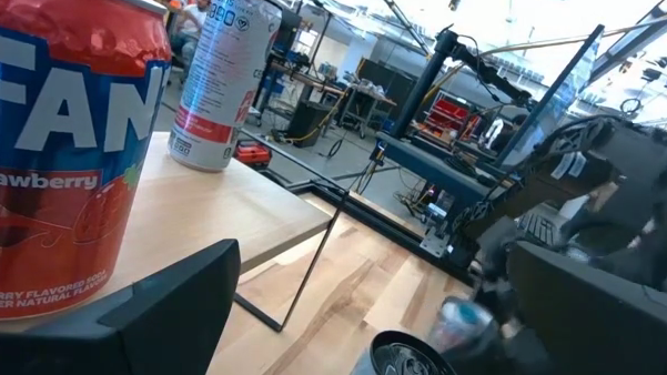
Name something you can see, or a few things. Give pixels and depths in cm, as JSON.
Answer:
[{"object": "red strawberry can", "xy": [62, 156], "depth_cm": 11.5}]

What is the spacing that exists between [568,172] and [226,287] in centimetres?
50.1

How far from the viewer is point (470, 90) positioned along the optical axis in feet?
15.936

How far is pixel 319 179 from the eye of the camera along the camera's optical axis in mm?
923

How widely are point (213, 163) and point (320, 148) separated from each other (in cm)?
377.7

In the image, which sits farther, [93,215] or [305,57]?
[305,57]

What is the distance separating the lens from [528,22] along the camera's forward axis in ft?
13.191

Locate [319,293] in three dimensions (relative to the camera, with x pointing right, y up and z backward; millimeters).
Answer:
(-20, -147, -497)

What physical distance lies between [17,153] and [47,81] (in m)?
0.024

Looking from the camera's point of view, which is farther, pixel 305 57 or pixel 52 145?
pixel 305 57

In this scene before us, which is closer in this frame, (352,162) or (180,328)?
(180,328)

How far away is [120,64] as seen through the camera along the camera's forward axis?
11.4 cm

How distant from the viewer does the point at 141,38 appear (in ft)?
0.391

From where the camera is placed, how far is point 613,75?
4099 millimetres

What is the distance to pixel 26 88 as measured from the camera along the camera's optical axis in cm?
10.3

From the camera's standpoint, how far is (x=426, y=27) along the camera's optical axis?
4.701 metres

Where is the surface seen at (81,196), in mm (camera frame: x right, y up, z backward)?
(-86, -3, -124)

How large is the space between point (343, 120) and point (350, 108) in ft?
0.640
